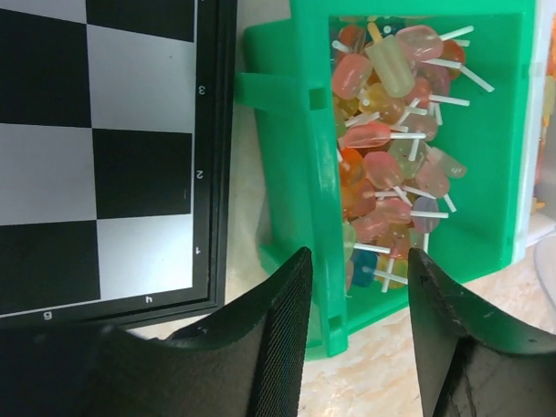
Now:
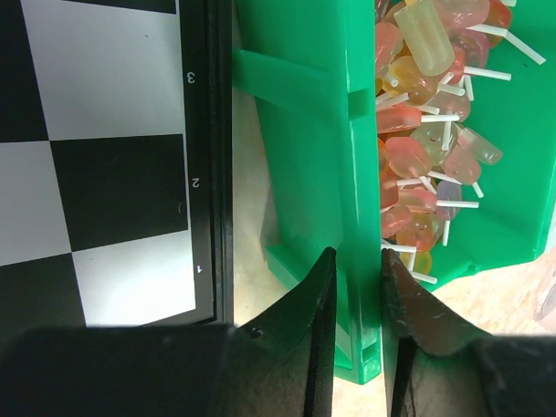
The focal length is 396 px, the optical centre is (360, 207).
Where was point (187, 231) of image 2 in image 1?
[190, 215]
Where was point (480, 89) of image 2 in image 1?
[448, 116]
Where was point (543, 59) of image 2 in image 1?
[492, 88]
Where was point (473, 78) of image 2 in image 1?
[440, 105]
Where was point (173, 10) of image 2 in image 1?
[191, 39]
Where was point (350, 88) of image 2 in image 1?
[309, 86]
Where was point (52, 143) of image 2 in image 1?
[93, 130]
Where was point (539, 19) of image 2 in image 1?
[487, 55]
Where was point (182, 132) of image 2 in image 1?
[191, 132]
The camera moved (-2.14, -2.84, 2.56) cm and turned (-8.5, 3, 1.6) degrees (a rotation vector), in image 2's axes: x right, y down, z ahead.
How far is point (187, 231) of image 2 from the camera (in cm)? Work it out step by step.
Match in image 1: (190, 215)
Lens distortion: small
Corrected for the turn = (190, 215) rotated by (8.5, -3, -1.6) degrees = (163, 161)
Disparity in y = 161 - 231 = -70 px
Pixels from centre = 161 - 207 = -46 px
Depth = (focal length · move down - pixels from centre · move ahead) / disparity = (396 · (-2.84) - (-46) · 2.56) / (-70) = (-1124.64 - (-117.76)) / (-70) = -1006.88 / (-70) = 14.4 cm
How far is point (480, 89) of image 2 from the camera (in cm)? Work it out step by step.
Match in image 1: (448, 116)
Lens distortion: small
Corrected for the turn = (448, 116) rotated by (8.5, -3, -1.6) degrees = (427, 51)
Disparity in x = 427 - 480 = -53 px
Pixels from centre = 427 - 360 = 67 px
Depth = (focal length · move right - pixels from centre · move ahead) / disparity = (396 · (-2.14) - 67 · 2.56) / (-53) = (-847.44 - 171.52) / (-53) = -1018.96 / (-53) = 19.2 cm
